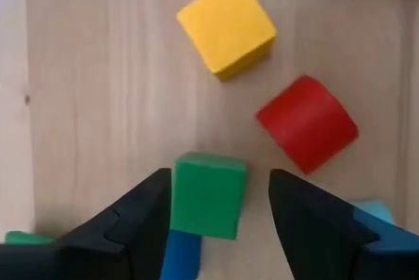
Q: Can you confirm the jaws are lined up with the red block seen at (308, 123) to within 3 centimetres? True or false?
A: False
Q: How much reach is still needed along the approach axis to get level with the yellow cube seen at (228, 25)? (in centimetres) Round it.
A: 3
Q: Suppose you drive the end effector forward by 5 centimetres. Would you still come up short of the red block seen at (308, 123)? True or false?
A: False
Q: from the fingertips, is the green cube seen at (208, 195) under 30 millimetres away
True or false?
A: True
